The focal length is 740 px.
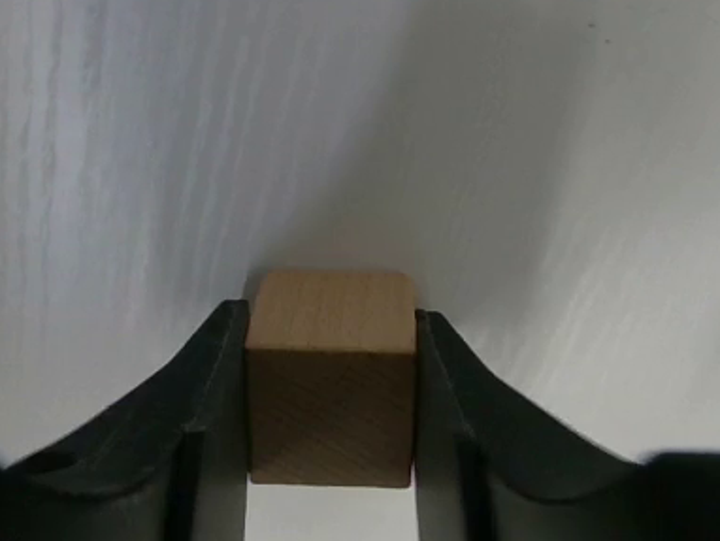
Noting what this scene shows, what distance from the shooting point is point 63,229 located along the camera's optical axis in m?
0.145

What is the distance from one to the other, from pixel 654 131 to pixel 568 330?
0.044 metres

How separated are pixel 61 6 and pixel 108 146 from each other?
0.026m

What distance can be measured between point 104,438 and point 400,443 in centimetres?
5.7

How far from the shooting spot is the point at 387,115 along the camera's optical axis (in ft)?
0.440

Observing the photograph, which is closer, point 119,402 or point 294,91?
point 119,402

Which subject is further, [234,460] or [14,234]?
[14,234]

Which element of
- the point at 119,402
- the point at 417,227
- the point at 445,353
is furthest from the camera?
the point at 417,227

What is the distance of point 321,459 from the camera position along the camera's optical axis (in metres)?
0.129

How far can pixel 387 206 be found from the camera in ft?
0.465

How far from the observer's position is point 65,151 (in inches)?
5.41

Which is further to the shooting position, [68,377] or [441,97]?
[68,377]

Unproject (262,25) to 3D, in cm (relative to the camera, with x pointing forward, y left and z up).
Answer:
(12.7, 1.7, 4.3)

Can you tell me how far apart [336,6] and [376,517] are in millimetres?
115

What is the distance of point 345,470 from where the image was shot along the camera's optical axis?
130mm

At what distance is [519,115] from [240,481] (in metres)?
0.080

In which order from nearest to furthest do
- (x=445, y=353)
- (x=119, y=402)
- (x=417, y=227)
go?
(x=119, y=402) → (x=445, y=353) → (x=417, y=227)

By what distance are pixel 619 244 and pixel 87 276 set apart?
4.16 inches

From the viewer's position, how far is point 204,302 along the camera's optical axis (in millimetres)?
152

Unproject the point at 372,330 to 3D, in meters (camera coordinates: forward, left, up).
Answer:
(0.126, -0.002, -0.010)

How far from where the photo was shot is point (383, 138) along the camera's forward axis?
0.136m

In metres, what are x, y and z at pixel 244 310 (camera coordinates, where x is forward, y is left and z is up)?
(0.142, 0.022, -0.007)

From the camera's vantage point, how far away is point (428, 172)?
13.9 centimetres
